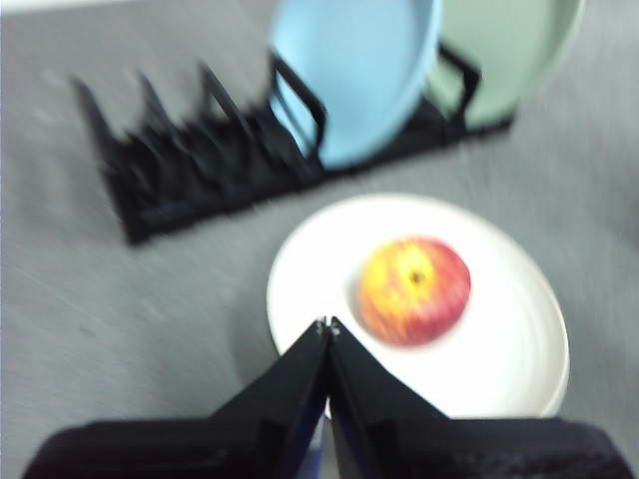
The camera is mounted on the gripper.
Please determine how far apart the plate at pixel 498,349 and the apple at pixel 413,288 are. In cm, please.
8.6
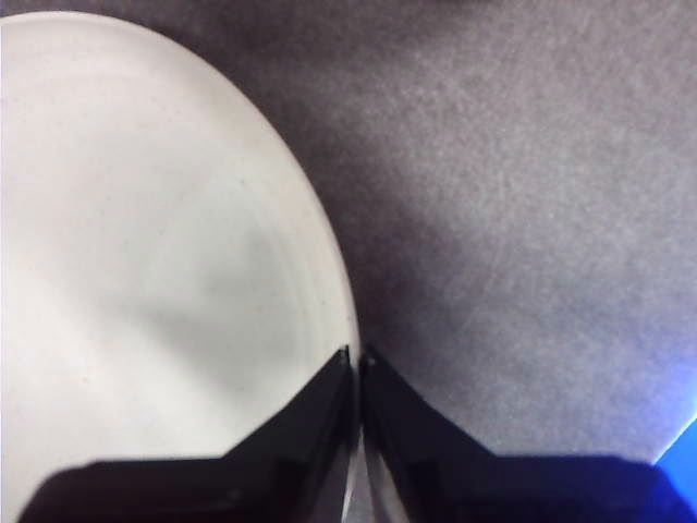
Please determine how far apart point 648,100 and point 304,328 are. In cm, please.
12.3
